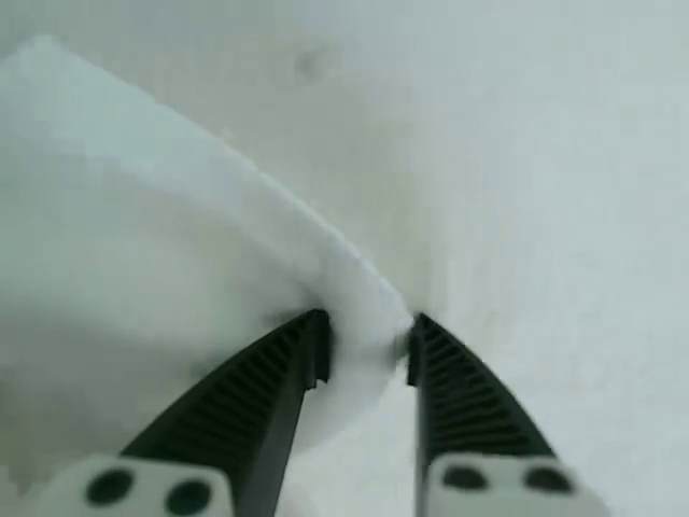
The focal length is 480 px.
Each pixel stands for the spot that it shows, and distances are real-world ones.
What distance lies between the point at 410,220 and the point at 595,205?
0.135 feet

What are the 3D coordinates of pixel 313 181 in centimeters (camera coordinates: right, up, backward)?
(-1.0, 1.8, -11.2)

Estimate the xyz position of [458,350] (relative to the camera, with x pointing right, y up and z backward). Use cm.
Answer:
(2.3, -2.1, -11.0)

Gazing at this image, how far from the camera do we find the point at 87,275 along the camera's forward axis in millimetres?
124

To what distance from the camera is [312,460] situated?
0.14 meters

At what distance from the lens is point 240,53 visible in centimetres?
10.4

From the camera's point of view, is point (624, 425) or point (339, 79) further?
point (624, 425)

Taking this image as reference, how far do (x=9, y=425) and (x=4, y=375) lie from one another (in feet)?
0.06

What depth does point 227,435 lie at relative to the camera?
0.09m

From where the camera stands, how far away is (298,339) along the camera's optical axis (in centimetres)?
11.8

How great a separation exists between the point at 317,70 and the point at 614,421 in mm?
114

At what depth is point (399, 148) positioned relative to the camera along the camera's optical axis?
4.22 inches

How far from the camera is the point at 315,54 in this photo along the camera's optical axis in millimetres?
103

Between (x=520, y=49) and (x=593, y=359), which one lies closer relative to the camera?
(x=520, y=49)

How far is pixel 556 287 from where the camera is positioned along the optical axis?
0.379 ft

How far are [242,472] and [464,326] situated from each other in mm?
63
